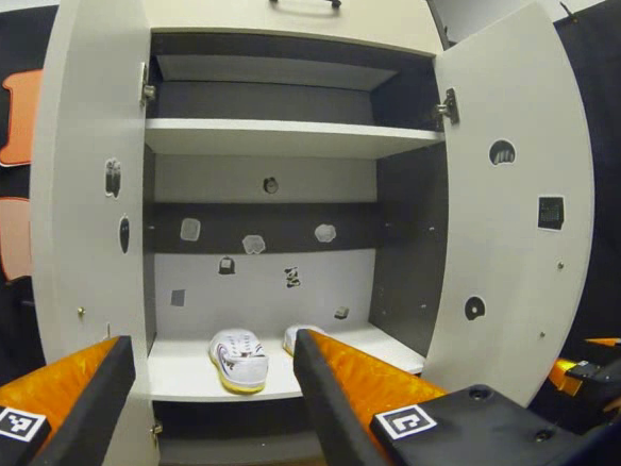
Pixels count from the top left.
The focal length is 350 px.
**Question:** How far does the camera sit from the spot at [402, 145]?
**Answer:** 0.612 metres from the camera.

**Question:** How long would a straight line from the open shoe cabinet seen at [278, 136] to the spot at [361, 105] be?
**Answer:** Estimated: 0.354 metres.

**Question:** Checking: how far is the open shoe cabinet seen at [278, 136] from my camera right now?
**Answer:** 0.523 metres from the camera.

**Question:** Quick sanity check: the spot at [445, 299] more than 1 metre out from the camera? Write 1 for yes and 0 for no.
**Answer:** 0

**Question:** camera to the spot at [73, 129] distance pls
**Answer:** Estimated at 0.159 metres.

